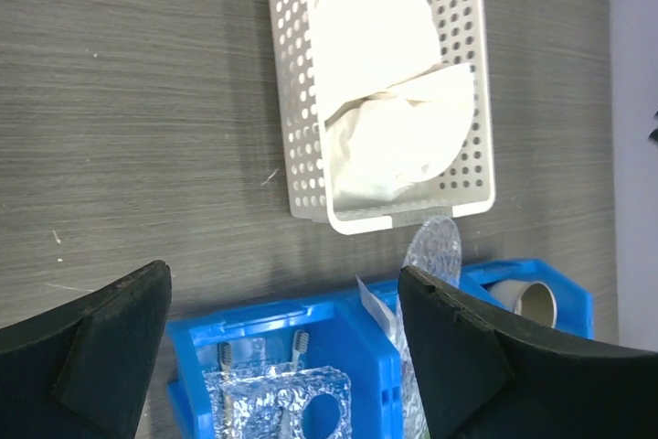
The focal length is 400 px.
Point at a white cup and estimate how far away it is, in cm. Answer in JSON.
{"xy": [527, 297], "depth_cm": 45.5}
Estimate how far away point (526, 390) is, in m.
0.068
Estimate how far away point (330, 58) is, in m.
0.351
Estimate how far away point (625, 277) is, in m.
0.709
